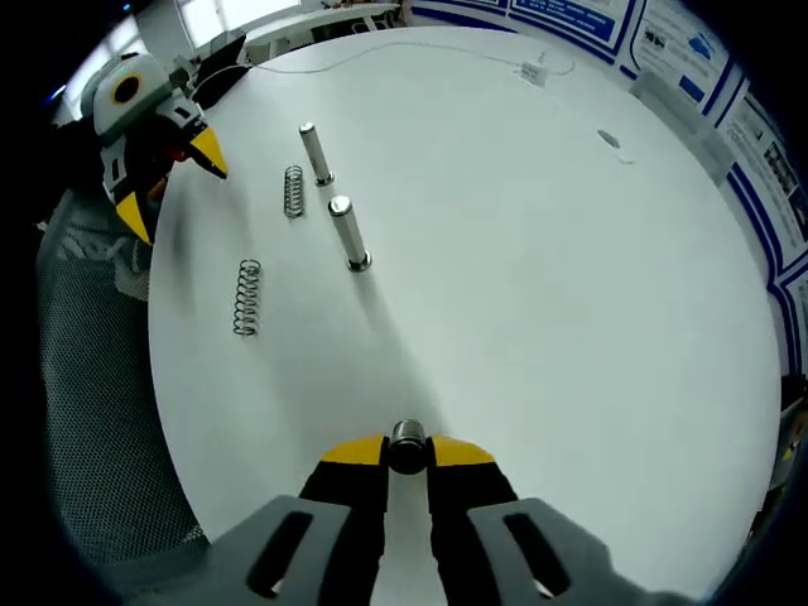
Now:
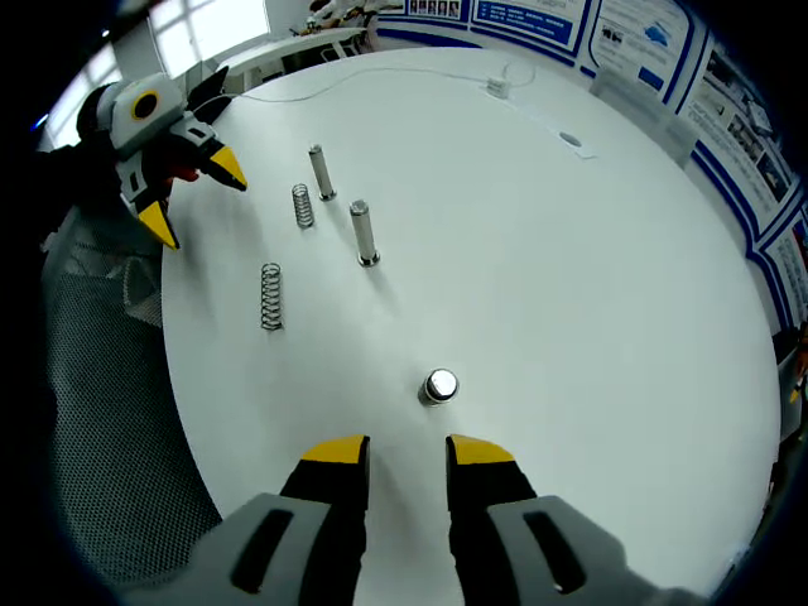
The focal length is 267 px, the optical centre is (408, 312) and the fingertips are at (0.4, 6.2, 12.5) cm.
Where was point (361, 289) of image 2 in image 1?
[347, 296]
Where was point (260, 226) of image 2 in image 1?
[249, 212]
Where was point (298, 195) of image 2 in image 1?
[291, 178]
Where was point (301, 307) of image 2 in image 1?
[280, 310]
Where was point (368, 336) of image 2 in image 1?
[349, 346]
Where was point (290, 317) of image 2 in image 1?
[266, 321]
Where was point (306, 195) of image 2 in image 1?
[299, 178]
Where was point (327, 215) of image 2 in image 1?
[320, 203]
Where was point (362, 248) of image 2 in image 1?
[350, 250]
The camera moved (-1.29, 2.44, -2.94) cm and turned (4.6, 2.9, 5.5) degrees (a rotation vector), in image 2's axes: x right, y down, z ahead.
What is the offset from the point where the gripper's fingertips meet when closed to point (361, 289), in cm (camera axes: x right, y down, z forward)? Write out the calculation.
Same point in image 1: (347, 296)
Lens distortion: small
With the camera's turn undone = (347, 296) rotated by (-4.6, -2.9, -5.5) degrees = (332, 324)
Shift in y = 324 - 289 = 35 px
Pixels from centre = 324 - 312 = 12 px
Depth = (focal length · move down - pixels from centre · move ahead) / shift = (267 · 2.44 - 12 · (-2.94)) / 35 = (651.48 - (-35.28)) / 35 = 686.76 / 35 = 19.6 cm
Right of the camera = (x - centre x) · depth / focal length = (361 - 408) · 19.6 / 267 = -3.5 cm
Down from the camera = (y - centre y) · depth / focal length = (289 - 312) · 19.6 / 267 = -1.7 cm
From the fingertips = (right, down, depth) - fingertips = (-3.5, -1.7, 19.6) - (0.4, 6.2, 12.5) = (-3.9, -7.9, 7.1) cm
If I closed now, would that point be between the fingertips? no
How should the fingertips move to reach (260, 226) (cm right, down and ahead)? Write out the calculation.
Same point in image 1: (249, 212)
Lens distortion: too large to triangulate
Estimated depth ≈ 21.9 cm
Right of the camera ≈ -14.2 cm
Down from the camera ≈ -8.3 cm
From the fingertips = (right, down, depth) - fingertips = (-14.2, -8.3, 21.9) - (0.4, 6.2, 12.5) = (-14.6, -14.5, 9.4) cm
If I closed now, would that point be between the fingertips? no
